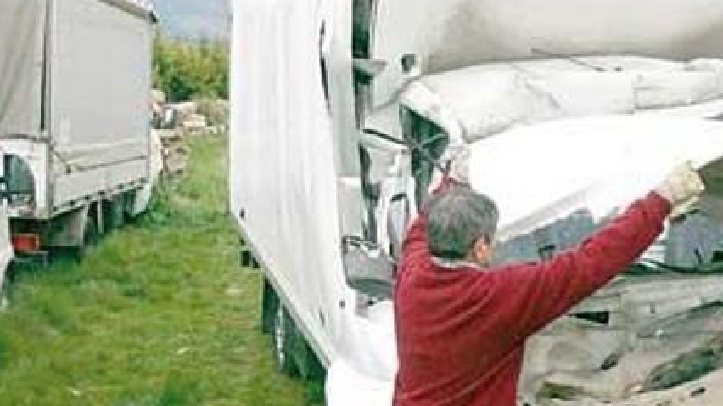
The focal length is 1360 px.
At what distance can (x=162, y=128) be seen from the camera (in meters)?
24.4

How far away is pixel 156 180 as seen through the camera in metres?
19.7

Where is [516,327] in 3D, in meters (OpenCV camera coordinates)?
(0.43, 0.35, 3.78)

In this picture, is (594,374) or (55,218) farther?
(55,218)

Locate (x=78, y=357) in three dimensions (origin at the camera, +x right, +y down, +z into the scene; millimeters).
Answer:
(-1872, 1031, 9233)

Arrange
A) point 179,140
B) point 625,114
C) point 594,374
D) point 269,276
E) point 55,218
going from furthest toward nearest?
point 179,140 > point 55,218 > point 269,276 > point 625,114 > point 594,374

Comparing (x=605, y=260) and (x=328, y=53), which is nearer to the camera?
(x=605, y=260)

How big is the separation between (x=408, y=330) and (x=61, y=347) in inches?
238

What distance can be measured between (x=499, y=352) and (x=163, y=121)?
22390 millimetres

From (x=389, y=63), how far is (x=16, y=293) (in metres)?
6.21

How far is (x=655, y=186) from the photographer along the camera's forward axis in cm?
417

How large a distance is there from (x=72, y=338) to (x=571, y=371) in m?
5.99

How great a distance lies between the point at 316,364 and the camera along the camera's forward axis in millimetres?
8434

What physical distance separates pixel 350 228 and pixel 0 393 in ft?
10.6

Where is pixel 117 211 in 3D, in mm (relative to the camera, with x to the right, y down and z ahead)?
(-2757, 104, 15833)

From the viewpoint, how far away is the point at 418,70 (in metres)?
6.07

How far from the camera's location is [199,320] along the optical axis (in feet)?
36.0

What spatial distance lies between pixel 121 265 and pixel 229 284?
1.16 meters

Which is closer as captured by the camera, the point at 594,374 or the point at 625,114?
the point at 594,374

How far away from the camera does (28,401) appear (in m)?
7.92

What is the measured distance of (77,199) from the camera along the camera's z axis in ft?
41.6

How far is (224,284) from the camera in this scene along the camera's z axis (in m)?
12.8

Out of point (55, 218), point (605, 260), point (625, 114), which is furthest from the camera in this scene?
point (55, 218)
